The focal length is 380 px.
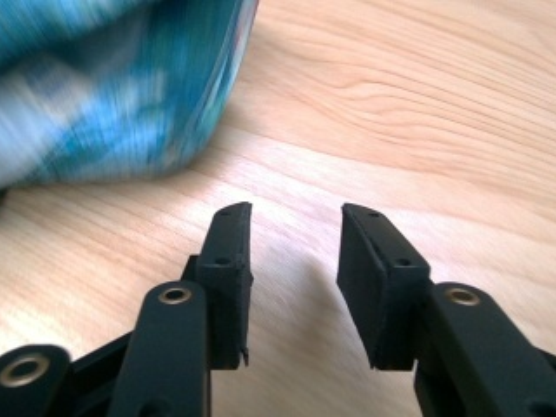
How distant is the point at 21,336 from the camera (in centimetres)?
10.1

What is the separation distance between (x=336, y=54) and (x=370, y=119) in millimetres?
34

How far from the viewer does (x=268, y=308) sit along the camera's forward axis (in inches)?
4.41

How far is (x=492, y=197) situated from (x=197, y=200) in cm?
10.4

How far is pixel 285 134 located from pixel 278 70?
0.03 m

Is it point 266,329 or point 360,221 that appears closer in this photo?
point 360,221

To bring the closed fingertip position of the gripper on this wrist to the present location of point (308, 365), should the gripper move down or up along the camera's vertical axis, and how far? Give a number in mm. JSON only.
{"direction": "down", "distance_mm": 38}

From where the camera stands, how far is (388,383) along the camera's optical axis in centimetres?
10.8

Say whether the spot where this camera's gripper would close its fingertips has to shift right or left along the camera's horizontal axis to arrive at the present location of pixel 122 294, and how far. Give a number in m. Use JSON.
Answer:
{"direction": "left", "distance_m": 0.050}

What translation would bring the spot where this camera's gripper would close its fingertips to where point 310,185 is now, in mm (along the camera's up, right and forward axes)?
(15, 6, 18)

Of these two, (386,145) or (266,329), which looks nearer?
(266,329)

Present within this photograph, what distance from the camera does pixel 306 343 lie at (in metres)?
0.11

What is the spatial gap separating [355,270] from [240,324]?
0.03m

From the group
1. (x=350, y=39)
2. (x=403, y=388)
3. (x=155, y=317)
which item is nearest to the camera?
(x=155, y=317)

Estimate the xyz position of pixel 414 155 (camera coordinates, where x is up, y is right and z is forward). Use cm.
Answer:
(2.0, 5.0, 14.1)

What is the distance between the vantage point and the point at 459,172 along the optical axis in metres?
0.14

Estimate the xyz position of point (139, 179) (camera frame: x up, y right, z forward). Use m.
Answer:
(0.009, -0.046, 0.123)

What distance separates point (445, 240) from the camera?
0.420ft

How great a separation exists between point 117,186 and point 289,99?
7.0 cm

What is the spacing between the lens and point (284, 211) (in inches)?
4.93

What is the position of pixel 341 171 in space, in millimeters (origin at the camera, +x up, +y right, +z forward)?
(13, 22, 134)

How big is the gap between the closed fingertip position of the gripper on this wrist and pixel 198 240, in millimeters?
30

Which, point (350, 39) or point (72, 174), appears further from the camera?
point (350, 39)

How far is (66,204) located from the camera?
11.7 cm

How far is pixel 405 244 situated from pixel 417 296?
1.1cm

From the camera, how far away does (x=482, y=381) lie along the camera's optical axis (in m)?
0.05

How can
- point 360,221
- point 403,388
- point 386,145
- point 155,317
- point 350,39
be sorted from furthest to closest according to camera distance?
point 350,39
point 386,145
point 403,388
point 360,221
point 155,317
